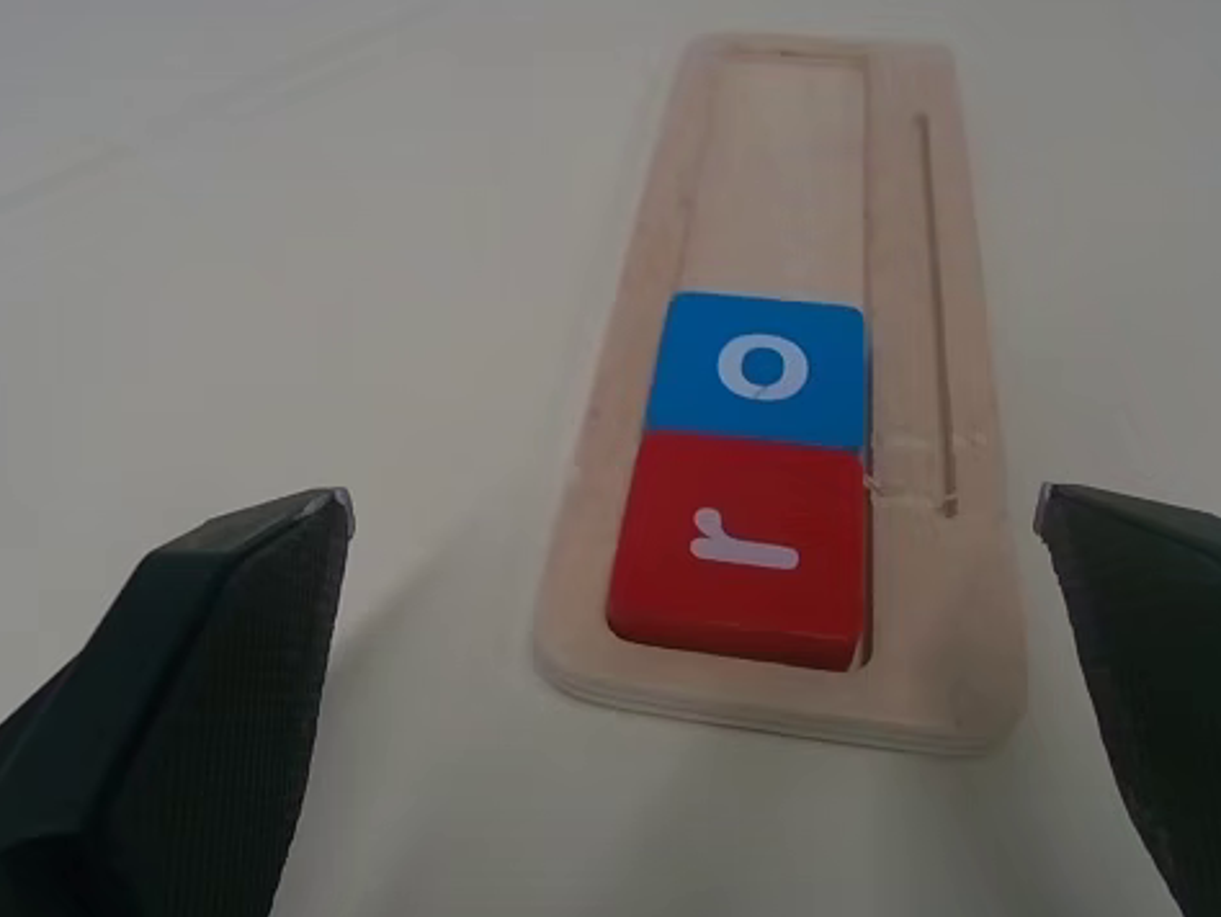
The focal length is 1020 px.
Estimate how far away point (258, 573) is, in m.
0.08
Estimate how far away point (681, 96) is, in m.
0.22
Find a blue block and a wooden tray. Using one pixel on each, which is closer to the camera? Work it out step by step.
Blue block: at (750, 367), depth ≈ 15.5 cm
Wooden tray: at (807, 168), depth ≈ 20.4 cm
Compare the depths: 15.5 < 20.4
Closer to the camera: blue block
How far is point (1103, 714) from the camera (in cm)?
9.2
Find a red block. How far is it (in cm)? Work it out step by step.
Pixel: (745, 534)
Opposite edges: (622, 533), (865, 563)
Size in pixels = √((865 − 622)² + (563 − 533)²) = 245 px
True size ≈ 3.1 cm
Depth = focal length × true size / size in pixels = 1020 × 3.1 / 245 = 12.9 cm
